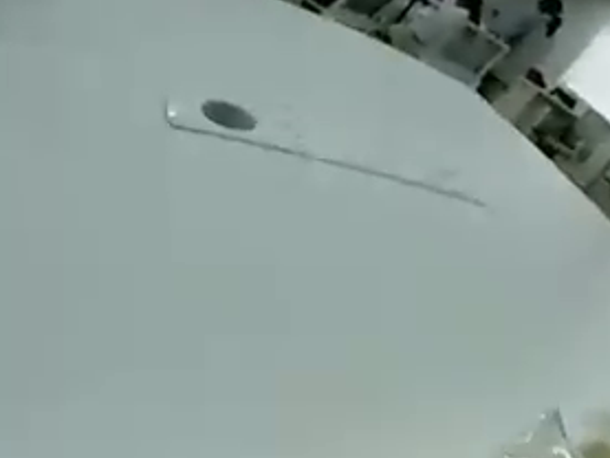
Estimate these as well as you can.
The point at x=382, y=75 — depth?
The camera is 0.662 meters from the point at x=382, y=75.
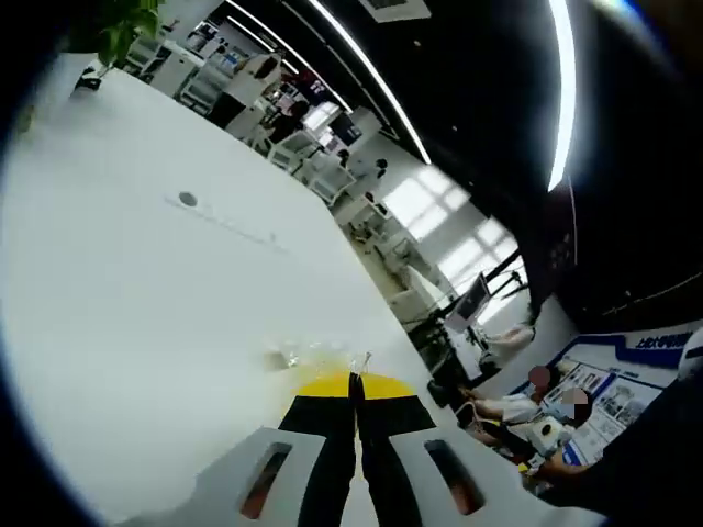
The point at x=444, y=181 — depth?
The camera is 5.194 meters from the point at x=444, y=181.
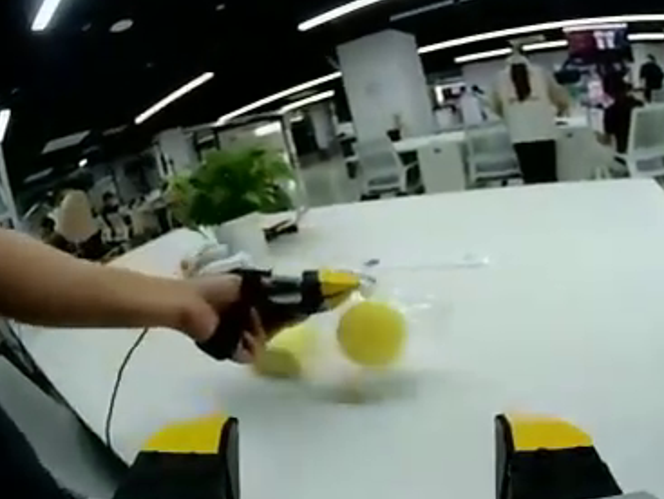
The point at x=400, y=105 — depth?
The camera is 5.374 meters from the point at x=400, y=105.
